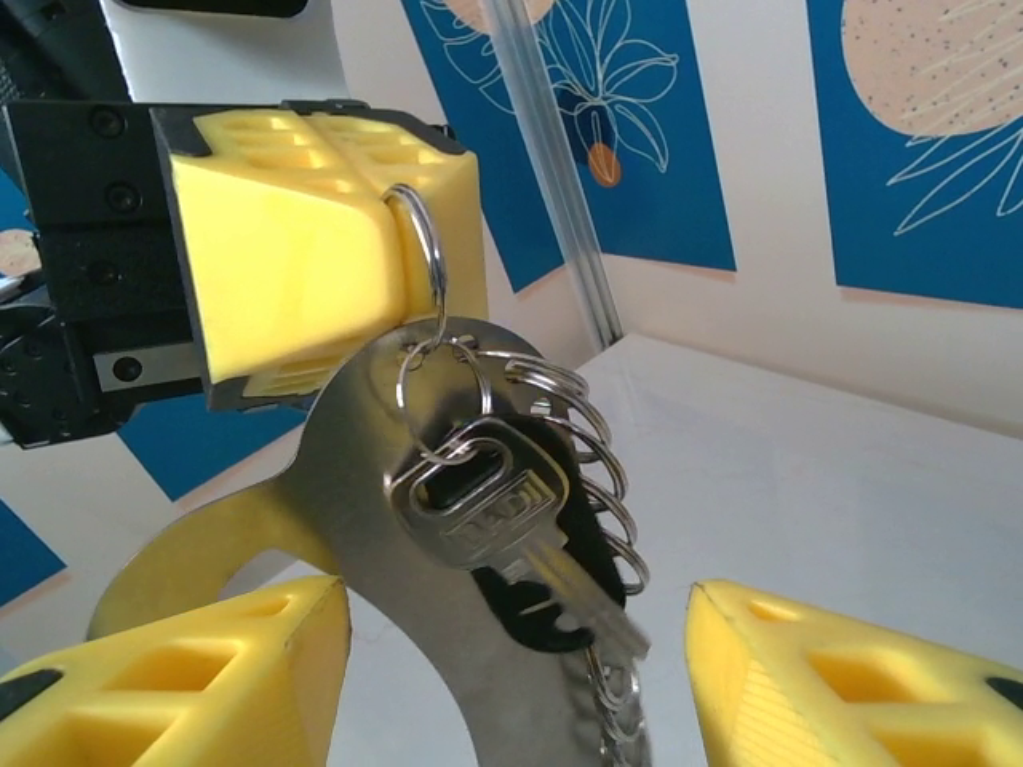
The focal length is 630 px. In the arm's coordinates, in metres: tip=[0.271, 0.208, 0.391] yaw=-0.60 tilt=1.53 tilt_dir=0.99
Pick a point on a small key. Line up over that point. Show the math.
Small key: pixel (499, 526)
Spot straight below the gripper: (532, 638)
Offset right in the picture ≈ 0.001 m
Offset up in the picture ≈ 0.006 m
Picture right, in the arm's axes = (cos(yaw), sin(yaw)) = (cos(-0.60), sin(-0.60)) = (0.825, -0.565)
Picture up, in the arm's axes = (-sin(yaw), cos(yaw)) = (0.565, 0.825)
Move = offset right × picture right + offset up × picture up = 0.001 × (0.825, -0.565) + 0.006 × (0.565, 0.825) = (0.004, 0.004) m
New position = tip + move = (0.271, 0.208) + (0.004, 0.004) = (0.275, 0.212) m
Length of the move = √(0.004² + 0.004²) = 0.006 m
Lined up to begin with (within 0.02 m)? 0.006 < 0.02, so yes
